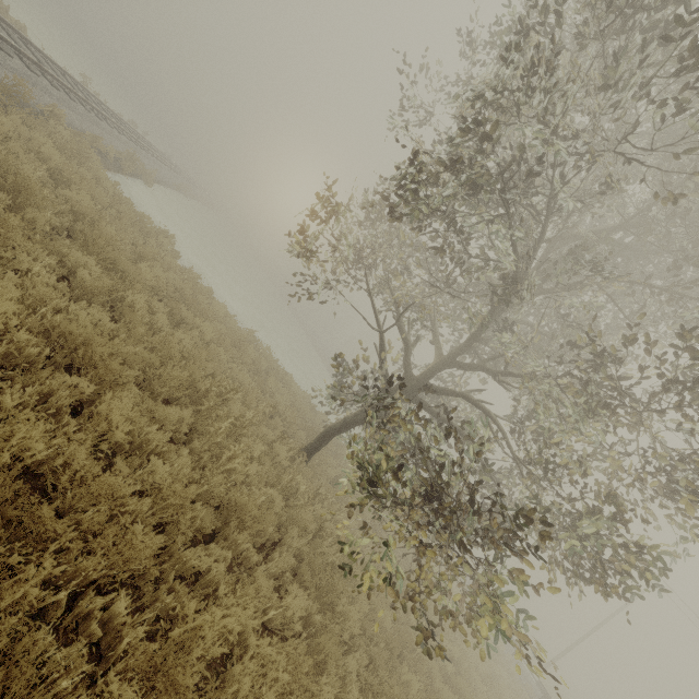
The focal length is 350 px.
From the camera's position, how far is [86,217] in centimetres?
754

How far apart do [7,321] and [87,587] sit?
286cm

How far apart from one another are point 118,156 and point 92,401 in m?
16.0

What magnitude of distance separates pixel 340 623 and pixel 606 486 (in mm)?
5105

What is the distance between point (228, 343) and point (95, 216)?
4383 millimetres

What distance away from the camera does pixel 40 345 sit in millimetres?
4285

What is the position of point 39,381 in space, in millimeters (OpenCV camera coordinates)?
(-3459, 360, 3904)

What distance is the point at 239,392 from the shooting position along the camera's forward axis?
26.7ft

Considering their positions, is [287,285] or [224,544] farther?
[287,285]

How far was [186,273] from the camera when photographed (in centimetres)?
1255

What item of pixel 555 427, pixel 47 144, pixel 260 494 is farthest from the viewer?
pixel 47 144

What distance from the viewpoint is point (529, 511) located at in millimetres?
4664

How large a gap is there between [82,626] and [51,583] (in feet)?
1.46

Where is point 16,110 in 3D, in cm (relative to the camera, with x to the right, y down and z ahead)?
(-798, -572, 838)

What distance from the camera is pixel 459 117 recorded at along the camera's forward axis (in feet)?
22.0

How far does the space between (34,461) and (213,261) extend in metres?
25.1

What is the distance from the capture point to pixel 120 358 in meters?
5.14

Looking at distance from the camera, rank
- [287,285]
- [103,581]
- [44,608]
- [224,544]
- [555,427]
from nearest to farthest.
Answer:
[44,608] < [103,581] < [224,544] < [555,427] < [287,285]

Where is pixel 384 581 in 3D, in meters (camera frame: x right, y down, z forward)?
(0.44, 2.88, 4.34)

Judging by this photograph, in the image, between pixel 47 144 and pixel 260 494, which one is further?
pixel 47 144

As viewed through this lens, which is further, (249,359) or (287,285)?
(287,285)
